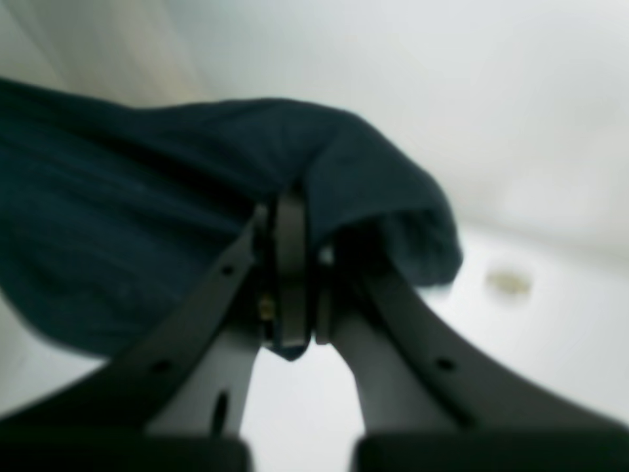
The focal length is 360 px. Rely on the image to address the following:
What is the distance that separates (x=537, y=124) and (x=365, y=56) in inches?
9.45

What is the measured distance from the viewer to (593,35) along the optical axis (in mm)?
372

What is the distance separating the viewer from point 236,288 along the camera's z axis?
0.077 m

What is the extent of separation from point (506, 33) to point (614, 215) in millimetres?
311

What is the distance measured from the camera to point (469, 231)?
62.9 centimetres

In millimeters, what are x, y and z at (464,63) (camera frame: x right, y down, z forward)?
(183, -211, 444)

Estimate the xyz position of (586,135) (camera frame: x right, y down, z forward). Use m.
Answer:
(0.337, -0.125, 0.452)

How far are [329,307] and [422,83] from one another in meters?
0.468

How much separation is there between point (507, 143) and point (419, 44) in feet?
0.596

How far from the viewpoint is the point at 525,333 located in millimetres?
527

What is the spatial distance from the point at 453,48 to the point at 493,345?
0.403 metres

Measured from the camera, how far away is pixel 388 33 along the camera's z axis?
45.3 centimetres

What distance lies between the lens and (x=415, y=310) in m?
0.072

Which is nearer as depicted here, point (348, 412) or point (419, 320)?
point (419, 320)

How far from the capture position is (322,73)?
0.536 meters

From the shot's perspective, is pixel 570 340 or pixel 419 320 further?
pixel 570 340

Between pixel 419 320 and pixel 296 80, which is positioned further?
pixel 296 80

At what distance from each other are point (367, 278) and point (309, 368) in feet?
1.655

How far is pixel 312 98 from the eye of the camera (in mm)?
578

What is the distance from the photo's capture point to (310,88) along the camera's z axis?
565 millimetres

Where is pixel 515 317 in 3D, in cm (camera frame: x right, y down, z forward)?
(29.7, 12.1, 54.0)
